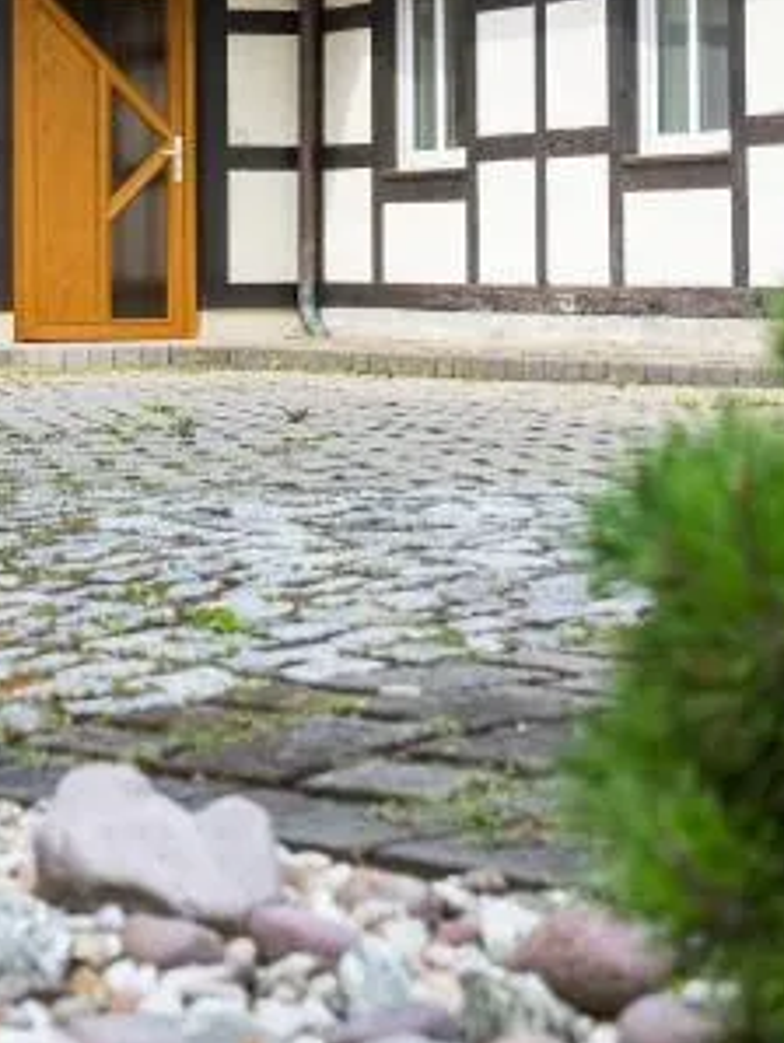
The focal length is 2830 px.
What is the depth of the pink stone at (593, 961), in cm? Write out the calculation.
Endpoints: (547, 913), (656, 992)
Actual size ≈ 13.3 cm
Size in the image = sqrt((656 - 547)^2 + (992 - 913)^2) = 135 px
Depth = focal length * actual size / size in the image = 2830 * 13.3 / 135 = 278.8 cm
